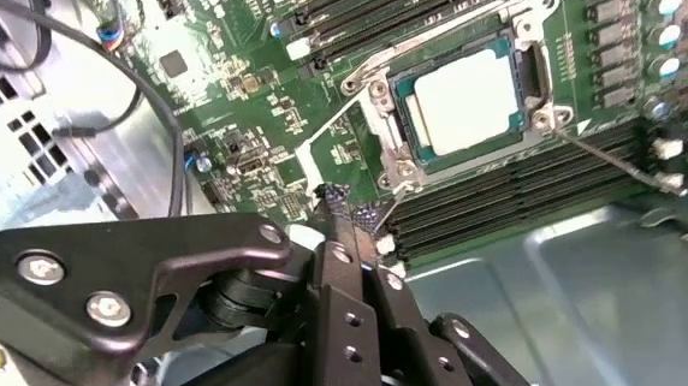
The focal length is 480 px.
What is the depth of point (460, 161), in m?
0.254
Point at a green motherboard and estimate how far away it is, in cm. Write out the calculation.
Location: (381, 83)
Edge pixels: (167, 98), (662, 98)
Apparent span = 662 − 167 = 495 px
Physical span ≈ 24.5 cm
Distance from the camera = focal length × physical span ÷ apparent span = 480 × 24.5 ÷ 495 = 23.8 cm
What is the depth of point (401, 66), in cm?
22.6
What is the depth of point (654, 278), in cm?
22.4
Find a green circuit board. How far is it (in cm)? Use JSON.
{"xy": [248, 104], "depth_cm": 24.1}
